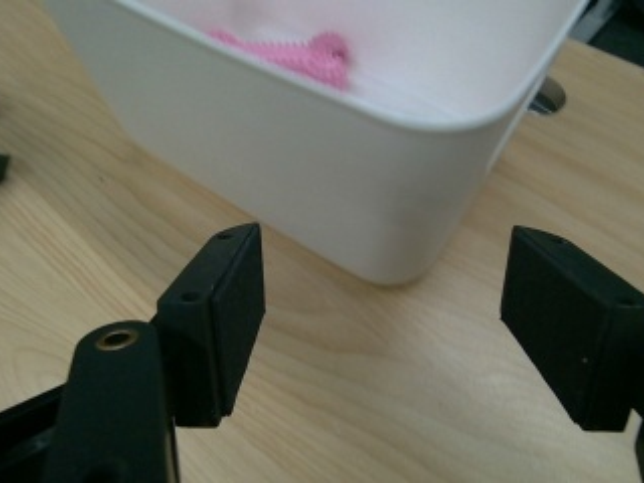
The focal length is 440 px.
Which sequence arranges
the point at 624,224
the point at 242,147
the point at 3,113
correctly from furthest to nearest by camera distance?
the point at 3,113
the point at 624,224
the point at 242,147

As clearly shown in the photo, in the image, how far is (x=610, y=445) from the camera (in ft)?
0.723

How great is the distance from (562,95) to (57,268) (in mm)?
391

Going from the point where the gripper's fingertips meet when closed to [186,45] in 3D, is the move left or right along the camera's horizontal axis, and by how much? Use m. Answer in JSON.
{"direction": "left", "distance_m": 0.068}

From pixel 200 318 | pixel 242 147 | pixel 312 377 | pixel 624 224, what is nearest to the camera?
pixel 200 318

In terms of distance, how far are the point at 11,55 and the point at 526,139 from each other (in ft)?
1.403

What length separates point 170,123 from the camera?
246 mm

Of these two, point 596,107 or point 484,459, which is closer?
point 484,459

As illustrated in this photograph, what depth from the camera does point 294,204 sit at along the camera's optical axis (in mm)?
233

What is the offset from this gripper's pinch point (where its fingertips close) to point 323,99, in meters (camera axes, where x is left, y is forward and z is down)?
(0.015, 0.039, -0.055)

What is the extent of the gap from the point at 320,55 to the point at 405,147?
8.19 inches

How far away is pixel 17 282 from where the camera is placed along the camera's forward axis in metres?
0.279

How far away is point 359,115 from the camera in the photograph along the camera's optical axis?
147 mm

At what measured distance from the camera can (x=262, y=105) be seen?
0.176m

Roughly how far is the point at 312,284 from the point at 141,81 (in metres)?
0.144

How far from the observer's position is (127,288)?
0.274 m

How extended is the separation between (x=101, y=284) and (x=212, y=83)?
0.158 m

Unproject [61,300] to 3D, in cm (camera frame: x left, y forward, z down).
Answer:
(15.7, 27.2, 3.6)

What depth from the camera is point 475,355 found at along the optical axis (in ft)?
0.808

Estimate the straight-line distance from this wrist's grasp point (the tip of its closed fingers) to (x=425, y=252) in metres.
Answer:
0.121

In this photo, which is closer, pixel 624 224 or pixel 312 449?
pixel 312 449

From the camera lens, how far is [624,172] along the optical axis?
306mm

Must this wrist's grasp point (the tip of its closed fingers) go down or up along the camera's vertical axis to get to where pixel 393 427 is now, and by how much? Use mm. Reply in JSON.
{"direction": "down", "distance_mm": 92}

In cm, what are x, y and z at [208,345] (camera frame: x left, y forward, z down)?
(1.8, 7.1, 1.6)

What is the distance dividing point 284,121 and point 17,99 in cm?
29.5

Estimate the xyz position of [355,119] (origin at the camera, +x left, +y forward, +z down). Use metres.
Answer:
(-0.012, 0.150, -0.042)

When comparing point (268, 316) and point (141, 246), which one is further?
point (141, 246)
